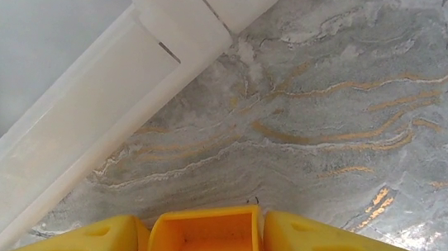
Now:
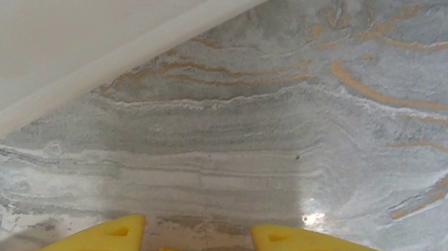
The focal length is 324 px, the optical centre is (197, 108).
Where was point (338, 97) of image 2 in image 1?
[265, 147]
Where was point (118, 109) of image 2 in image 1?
[112, 190]
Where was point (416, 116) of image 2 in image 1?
[334, 147]
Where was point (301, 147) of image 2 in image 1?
[248, 192]
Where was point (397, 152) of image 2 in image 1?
[328, 181]
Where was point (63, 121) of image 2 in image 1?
[79, 206]
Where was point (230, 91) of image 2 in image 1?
[183, 161]
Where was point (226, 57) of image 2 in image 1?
[174, 137]
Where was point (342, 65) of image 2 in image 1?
[261, 122]
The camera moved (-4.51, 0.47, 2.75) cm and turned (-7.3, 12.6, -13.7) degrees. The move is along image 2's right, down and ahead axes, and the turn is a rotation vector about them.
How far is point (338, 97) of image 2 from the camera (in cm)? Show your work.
Match in image 1: (265, 147)
Lens distortion: small
Corrected for the turn = (265, 147) rotated by (7.3, -12.6, 13.7) degrees = (187, 112)
Parallax in x = 187 - 338 = -151 px
Pixels from centre = 187 - 197 = -10 px
Depth = (focal length × move right - pixels from centre × move ahead) / parallax = (324 × (-4.51) - (-10) × 2.75) / (-151) = (-1461.24 - (-27.5)) / (-151) = -1433.74 / (-151) = 9.5 cm
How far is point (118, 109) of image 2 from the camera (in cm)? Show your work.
Match in image 1: (112, 190)
Lens distortion: small
Corrected for the turn = (112, 190) rotated by (7.3, -12.6, 13.7) degrees = (19, 120)
Parallax in x = 19 - 118 = -99 px
Pixels from centre = 19 - 197 = -178 px
Depth = (focal length × move right - pixels from centre × move ahead) / parallax = (324 × (-4.51) - (-178) × 2.75) / (-99) = (-1461.24 - (-489.5)) / (-99) = -971.74 / (-99) = 9.8 cm
